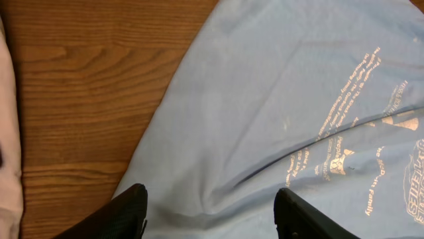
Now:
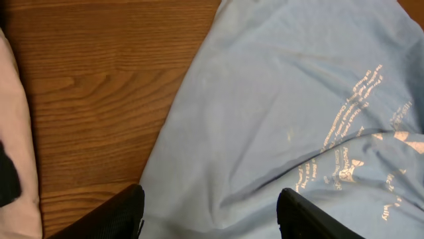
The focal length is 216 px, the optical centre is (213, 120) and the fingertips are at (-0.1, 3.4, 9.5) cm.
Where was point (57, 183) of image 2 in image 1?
[42, 158]
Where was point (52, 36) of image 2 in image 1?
[45, 1]
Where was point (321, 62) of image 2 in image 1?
[322, 47]
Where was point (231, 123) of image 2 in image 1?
[228, 110]
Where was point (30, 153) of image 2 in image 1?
[14, 124]
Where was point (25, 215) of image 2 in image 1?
[6, 188]
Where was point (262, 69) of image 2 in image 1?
[263, 54]
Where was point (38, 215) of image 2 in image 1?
[20, 189]
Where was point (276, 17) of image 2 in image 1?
[279, 1]
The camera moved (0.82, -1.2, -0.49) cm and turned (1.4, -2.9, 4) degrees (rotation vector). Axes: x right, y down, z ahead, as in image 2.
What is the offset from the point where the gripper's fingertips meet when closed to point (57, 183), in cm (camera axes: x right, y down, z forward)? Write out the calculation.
Same point in image 1: (42, 158)
Lens distortion: small
Corrected for the turn = (42, 158) rotated by (-1.4, 2.9, -4) degrees = (61, 173)
Shift in y = 173 - 183 = -10 px
Pixels from centre = 173 - 120 = 53 px
Depth = (focal length · move down - pixels from centre · move ahead) / shift = (216 · (-1.2) - 53 · (-0.49)) / (-10) = (-259.2 - (-25.97)) / (-10) = -233.23 / (-10) = 23.3 cm
Right of the camera ≈ -17.0 cm
Down from the camera ≈ 6.9 cm
Offset = (right, down, depth) - fingertips = (-17.0, 6.9, 23.3) - (-0.1, 3.4, 9.5) = (-16.9, 3.5, 13.8) cm
Between the fingers? no
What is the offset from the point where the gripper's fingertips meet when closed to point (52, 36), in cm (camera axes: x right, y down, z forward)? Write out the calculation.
Same point in image 1: (45, 1)
Lens distortion: small
Corrected for the turn = (45, 1) rotated by (-1.4, 2.9, -4) degrees = (57, 23)
Shift in y = 23 - 36 = -13 px
Pixels from centre = 23 - 120 = -97 px
Depth = (focal length · move down - pixels from centre · move ahead) / shift = (216 · (-1.2) - (-97) · (-0.49)) / (-13) = (-259.2 - 47.53) / (-13) = -306.73 / (-13) = 23.6 cm
Right of the camera ≈ -17.8 cm
Down from the camera ≈ -9.2 cm
Offset = (right, down, depth) - fingertips = (-17.8, -9.2, 23.6) - (-0.1, 3.4, 9.5) = (-17.7, -12.6, 14.1) cm
Between the fingers? no
